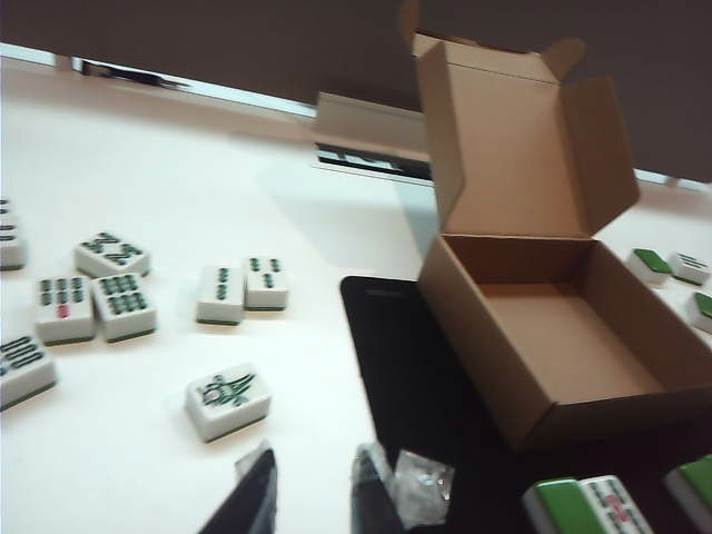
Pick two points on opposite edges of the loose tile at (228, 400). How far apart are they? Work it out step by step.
Actual span ≈ 3.8 cm
Opposite edges: (216, 372), (240, 429)
Apparent span = √((240 − 216)² + (429 − 372)²) = 62 px
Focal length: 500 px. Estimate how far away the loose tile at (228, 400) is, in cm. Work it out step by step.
Distance = focal length × actual span ÷ apparent span = 500 × 3.8 ÷ 62 = 30.6 cm
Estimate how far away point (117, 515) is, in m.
0.262
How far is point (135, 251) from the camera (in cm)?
38.5
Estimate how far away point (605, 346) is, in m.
0.489
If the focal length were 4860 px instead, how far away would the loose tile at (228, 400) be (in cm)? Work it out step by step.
Distance = focal length × actual span ÷ apparent span = 4860 × 3.8 ÷ 62 = 297.9 cm
